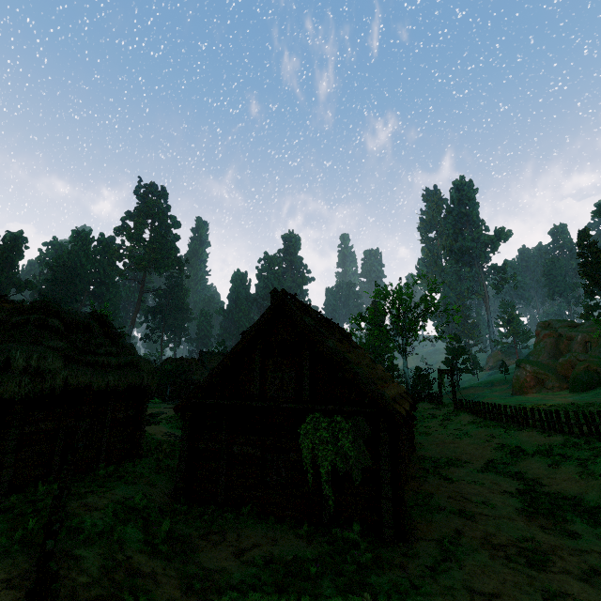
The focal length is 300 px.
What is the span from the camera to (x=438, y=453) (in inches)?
764

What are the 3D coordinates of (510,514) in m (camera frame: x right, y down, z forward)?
(7.48, 7.61, 10.71)

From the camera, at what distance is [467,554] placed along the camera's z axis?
8.18 meters

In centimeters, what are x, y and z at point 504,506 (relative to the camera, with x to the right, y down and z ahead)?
(770, 778, 1134)

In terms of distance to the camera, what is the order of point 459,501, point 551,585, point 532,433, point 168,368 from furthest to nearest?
point 168,368, point 532,433, point 459,501, point 551,585

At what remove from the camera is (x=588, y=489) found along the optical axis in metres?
12.1

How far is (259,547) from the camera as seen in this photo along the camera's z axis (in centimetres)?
834

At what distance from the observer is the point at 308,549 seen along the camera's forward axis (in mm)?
8281

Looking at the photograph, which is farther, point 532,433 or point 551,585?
point 532,433

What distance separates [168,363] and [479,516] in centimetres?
4435

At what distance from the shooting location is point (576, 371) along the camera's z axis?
123 ft

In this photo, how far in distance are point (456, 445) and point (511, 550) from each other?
41.5 feet

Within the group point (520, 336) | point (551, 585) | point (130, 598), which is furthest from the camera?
point (520, 336)

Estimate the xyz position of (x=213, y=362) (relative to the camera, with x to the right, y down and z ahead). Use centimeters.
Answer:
(-1528, 1098, 5284)

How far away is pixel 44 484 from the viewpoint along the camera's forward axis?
10031 millimetres

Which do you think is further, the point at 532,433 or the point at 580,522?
the point at 532,433

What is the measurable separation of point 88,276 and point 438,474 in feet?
274

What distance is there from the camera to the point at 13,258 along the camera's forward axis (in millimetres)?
67500

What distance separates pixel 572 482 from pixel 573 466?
3.93ft

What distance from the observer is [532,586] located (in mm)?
6953

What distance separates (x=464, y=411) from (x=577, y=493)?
14534 mm

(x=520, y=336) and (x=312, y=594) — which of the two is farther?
(x=520, y=336)

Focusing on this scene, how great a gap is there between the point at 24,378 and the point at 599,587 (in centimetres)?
1604
